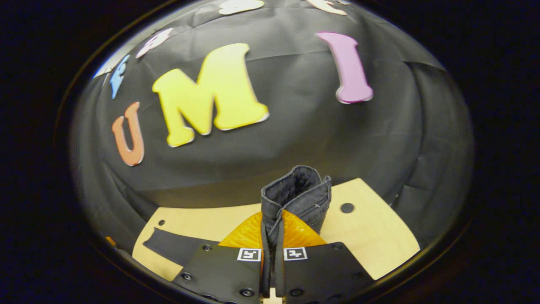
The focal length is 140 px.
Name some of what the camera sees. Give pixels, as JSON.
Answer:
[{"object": "waist", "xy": [295, 194]}]

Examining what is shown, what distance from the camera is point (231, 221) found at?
446 millimetres

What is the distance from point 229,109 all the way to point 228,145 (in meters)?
0.13

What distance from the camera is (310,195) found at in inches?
6.02

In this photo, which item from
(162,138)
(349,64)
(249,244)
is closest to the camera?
(249,244)

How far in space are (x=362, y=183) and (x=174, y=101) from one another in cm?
80.4

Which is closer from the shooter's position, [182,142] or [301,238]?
[301,238]

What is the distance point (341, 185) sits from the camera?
473 millimetres

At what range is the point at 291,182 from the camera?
180mm

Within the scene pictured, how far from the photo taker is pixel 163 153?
434 millimetres

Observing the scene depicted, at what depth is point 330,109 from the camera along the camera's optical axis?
15.51 inches

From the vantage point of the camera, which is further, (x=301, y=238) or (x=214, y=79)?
(x=214, y=79)

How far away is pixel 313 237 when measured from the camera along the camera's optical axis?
0.08m

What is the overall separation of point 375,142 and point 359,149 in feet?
0.29

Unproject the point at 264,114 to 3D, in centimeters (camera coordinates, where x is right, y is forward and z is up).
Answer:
(-2.0, 40.4, 14.4)

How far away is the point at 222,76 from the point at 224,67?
4.2 centimetres

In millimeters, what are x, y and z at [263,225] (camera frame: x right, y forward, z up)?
(-7, 109, -72)

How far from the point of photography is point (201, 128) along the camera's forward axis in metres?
0.41
